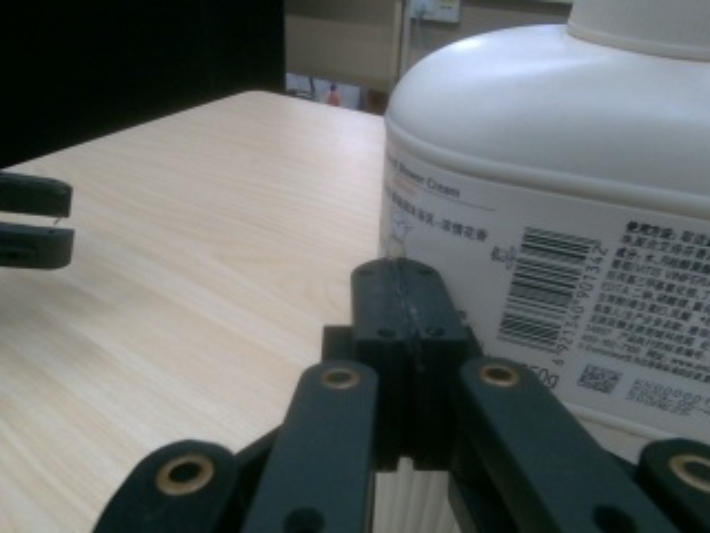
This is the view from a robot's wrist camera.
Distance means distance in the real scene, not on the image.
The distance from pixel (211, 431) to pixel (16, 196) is 0.188 meters.
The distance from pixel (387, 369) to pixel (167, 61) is 1.447 meters.
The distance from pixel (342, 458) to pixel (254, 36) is 1.527 meters.
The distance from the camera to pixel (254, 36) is 1.387 meters.
